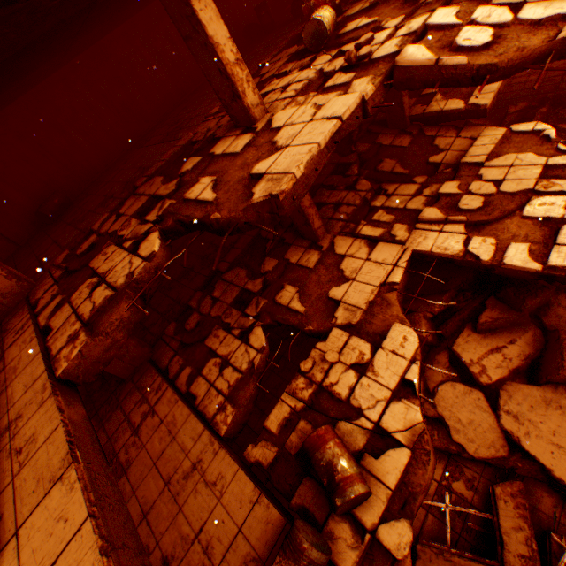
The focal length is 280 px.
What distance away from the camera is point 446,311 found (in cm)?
676

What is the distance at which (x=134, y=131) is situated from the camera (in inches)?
410

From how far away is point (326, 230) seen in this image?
23.7 feet

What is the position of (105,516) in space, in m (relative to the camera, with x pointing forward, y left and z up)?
(2.00, 1.26, -1.65)

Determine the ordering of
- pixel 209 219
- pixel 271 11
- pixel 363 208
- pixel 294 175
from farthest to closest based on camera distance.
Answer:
pixel 271 11 > pixel 363 208 > pixel 209 219 > pixel 294 175

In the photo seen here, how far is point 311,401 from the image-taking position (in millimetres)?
4961

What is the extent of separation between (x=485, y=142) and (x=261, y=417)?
957 centimetres

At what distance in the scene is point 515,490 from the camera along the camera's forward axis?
495 centimetres

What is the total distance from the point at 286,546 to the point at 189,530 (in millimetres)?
1982

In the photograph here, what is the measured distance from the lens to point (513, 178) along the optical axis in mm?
5840

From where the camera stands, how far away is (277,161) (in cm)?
374

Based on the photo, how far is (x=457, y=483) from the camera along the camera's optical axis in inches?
219

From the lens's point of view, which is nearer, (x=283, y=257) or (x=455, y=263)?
(x=455, y=263)

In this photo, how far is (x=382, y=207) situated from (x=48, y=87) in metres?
10.5

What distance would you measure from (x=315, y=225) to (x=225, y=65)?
358 cm

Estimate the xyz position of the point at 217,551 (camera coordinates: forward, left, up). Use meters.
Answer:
(4.13, 0.96, -3.92)

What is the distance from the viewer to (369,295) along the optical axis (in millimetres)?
5555

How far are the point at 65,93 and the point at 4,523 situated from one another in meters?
11.3

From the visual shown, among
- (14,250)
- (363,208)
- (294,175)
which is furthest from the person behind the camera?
(14,250)

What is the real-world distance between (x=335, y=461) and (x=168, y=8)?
681cm

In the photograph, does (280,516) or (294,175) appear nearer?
(294,175)

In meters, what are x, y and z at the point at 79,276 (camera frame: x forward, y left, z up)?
(5.04, 3.63, 0.12)

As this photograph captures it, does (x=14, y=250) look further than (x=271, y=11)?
No
